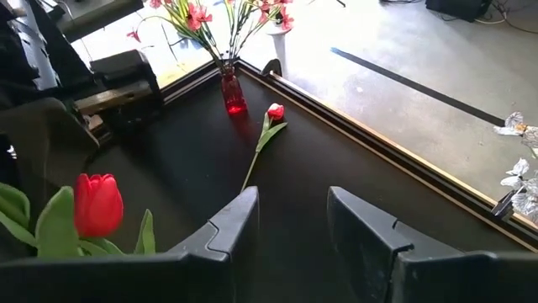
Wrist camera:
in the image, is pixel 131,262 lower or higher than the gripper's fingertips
Lower
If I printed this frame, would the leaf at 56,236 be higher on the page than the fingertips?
No
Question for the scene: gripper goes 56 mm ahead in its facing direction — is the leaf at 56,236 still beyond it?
No
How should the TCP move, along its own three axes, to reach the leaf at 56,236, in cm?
12.8 cm to the left, 3.9 cm down, 2.5 cm forward
